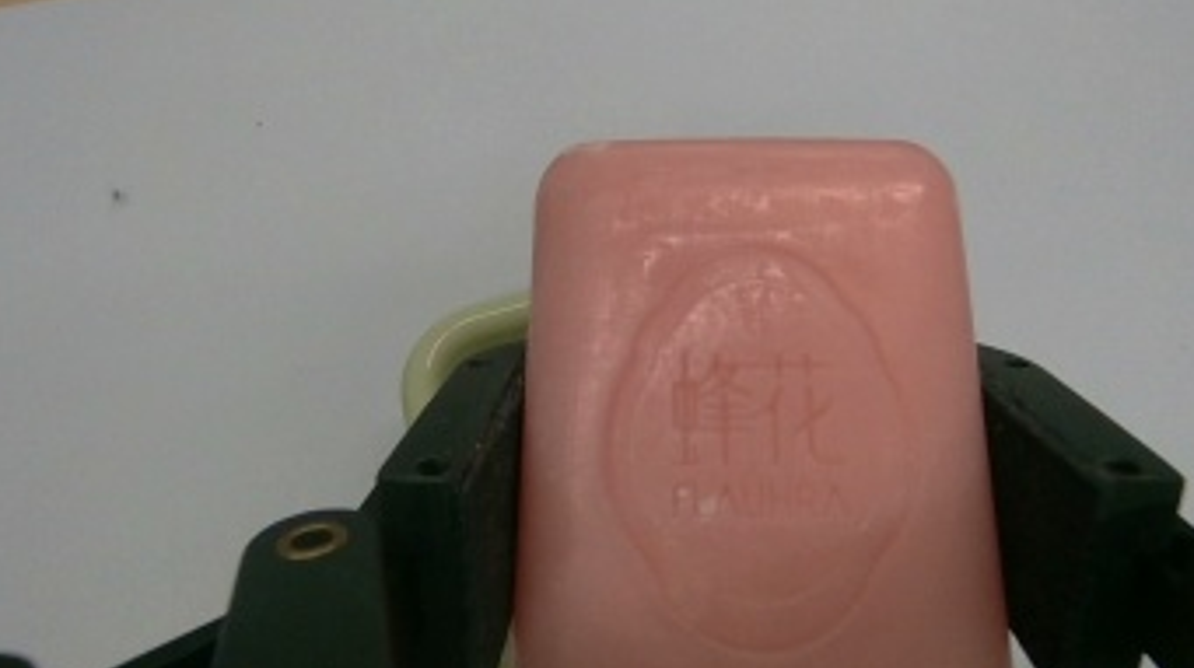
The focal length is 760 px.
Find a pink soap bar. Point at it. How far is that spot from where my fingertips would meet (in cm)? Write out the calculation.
Where the fingertips would meet: pixel (723, 404), depth ≈ 11.4 cm
Pink soap bar: pixel (758, 603), depth ≈ 7.6 cm
Forward = object depth − fingertip depth = 7.6 − 11.4 = -3.8 cm
Right of the fingertips ≈ 0.0 cm
Down from the fingertips ≈ 1.7 cm
Total distance = √(forward² + right² + down²) = √((-3.8)² + 0.0² + 1.7²) = 4.2 cm
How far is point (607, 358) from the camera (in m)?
0.082
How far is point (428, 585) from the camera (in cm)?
7.0
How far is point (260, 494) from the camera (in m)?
0.187
